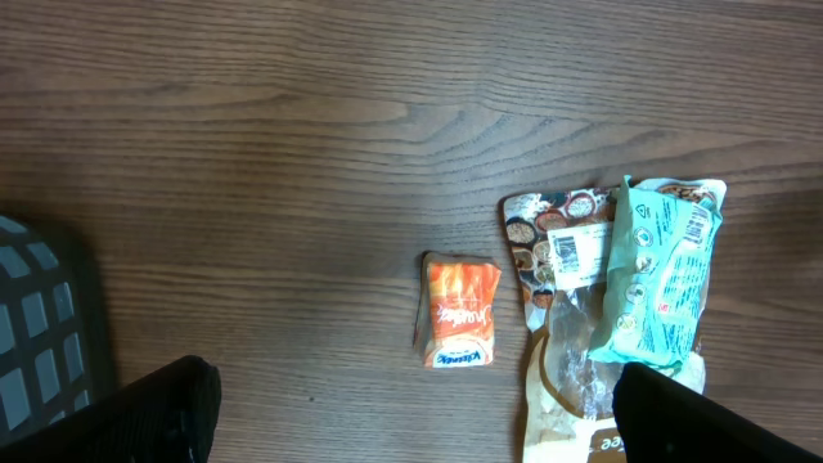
camera frame is x right, y up, z backward. where is the orange packet, in mm?
(31, -29, -274)
